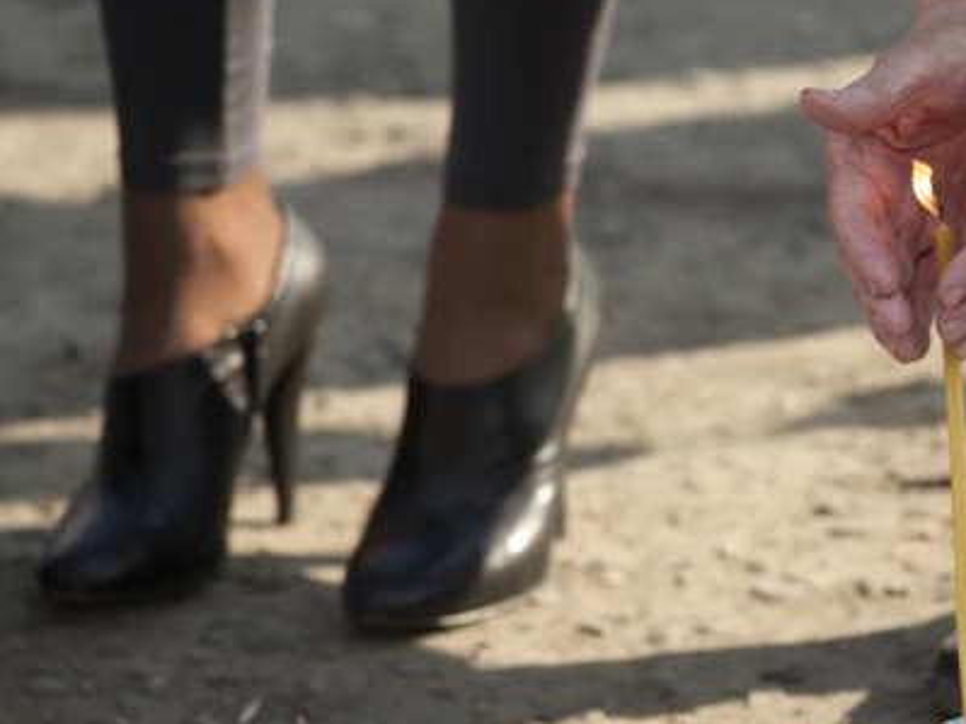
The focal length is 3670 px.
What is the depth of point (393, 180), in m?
2.699
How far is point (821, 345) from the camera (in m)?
2.390
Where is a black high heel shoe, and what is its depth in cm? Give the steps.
Position in the image: (192, 449)
Edge pixels: (81, 599), (323, 265)
Span in the image = √((323 − 81)² + (599 − 265)²) = 412 px
True span ≈ 22.6 cm
Depth = focal length × true span ÷ span in the image = 3670 × 22.6 ÷ 412 = 201.3 cm
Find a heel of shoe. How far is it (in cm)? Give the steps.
Position in the image: (286, 429)
Edge pixels: (277, 521), (311, 337)
Span in the image = √((311 − 277)² + (521 − 337)²) = 187 px
True span ≈ 10.7 cm
Depth = focal length × true span ÷ span in the image = 3670 × 10.7 ÷ 187 = 210.0 cm
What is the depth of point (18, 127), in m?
2.813
